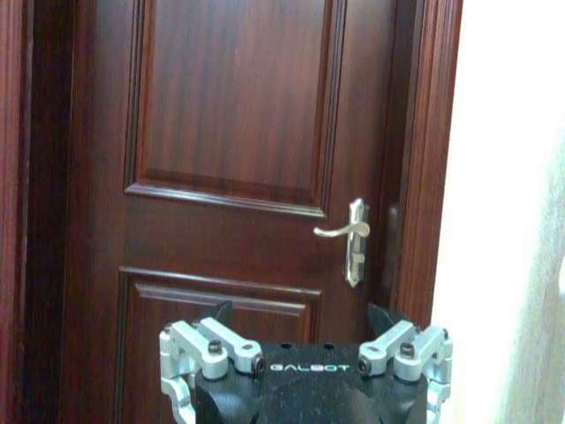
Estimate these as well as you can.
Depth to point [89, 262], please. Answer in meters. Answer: about 0.617 meters
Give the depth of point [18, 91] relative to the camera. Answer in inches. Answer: about 19.5 inches
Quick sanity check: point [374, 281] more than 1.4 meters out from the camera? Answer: nope
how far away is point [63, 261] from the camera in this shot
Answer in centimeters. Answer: about 60.3 centimeters
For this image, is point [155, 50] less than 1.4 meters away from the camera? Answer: yep
